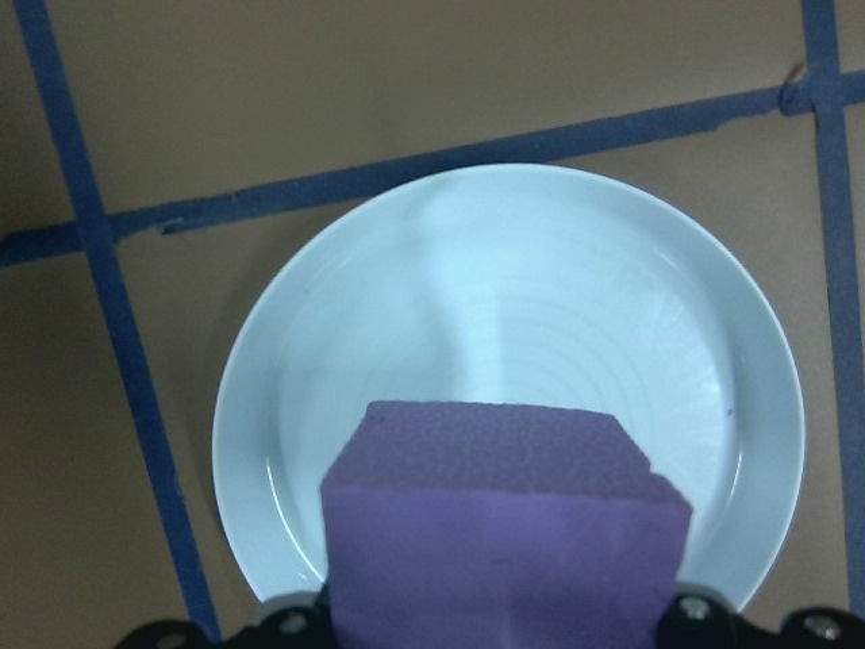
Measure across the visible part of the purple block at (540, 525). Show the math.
Actual span ~ 6.0 cm
Opposite edges: (325, 525), (689, 525)
Span in the image = 689 - 325 = 364 px
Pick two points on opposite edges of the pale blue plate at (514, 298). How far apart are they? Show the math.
Actual span ~ 18.8 cm
Opposite edges: (222, 380), (801, 389)
Span in the image = sqrt((801 - 222)**2 + (389 - 380)**2) = 579 px
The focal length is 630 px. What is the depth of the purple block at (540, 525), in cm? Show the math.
Distance from the camera = focal length * actual span / span in the image = 630 * 6.0 / 364 = 10.4 cm
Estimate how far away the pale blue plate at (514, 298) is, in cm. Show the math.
Distance from the camera = focal length * actual span / span in the image = 630 * 18.8 / 579 = 20.5 cm
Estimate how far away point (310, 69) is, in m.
0.194
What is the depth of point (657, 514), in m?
0.102
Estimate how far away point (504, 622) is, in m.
0.109
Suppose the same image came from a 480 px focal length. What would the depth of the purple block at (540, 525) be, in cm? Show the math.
Distance from the camera = focal length * actual span / span in the image = 480 * 6.0 / 364 = 7.9 cm
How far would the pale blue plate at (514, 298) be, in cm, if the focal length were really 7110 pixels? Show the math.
Distance from the camera = focal length * actual span / span in the image = 7110 * 18.8 / 579 = 230.9 cm
